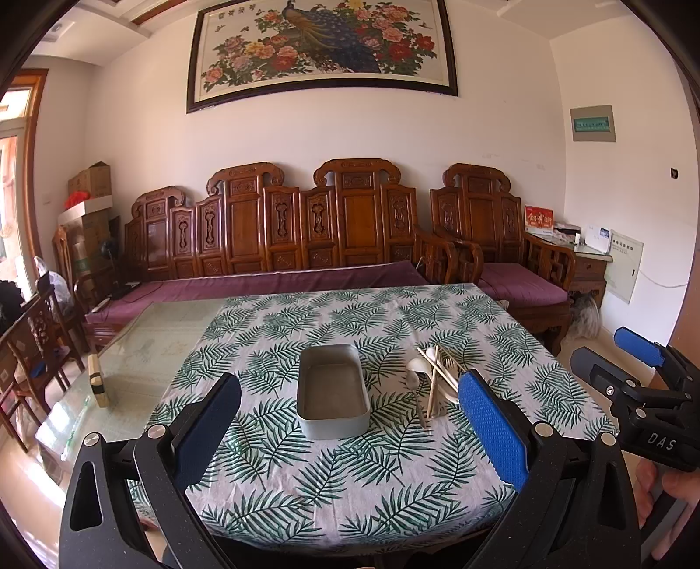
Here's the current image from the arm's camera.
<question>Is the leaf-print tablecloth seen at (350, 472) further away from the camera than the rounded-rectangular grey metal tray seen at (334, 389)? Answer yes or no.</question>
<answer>no</answer>
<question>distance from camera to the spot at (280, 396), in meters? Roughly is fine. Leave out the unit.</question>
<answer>0.51</answer>
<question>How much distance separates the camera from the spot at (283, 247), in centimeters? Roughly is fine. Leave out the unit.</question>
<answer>156</answer>
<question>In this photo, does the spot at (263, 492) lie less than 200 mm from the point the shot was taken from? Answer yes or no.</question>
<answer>no</answer>
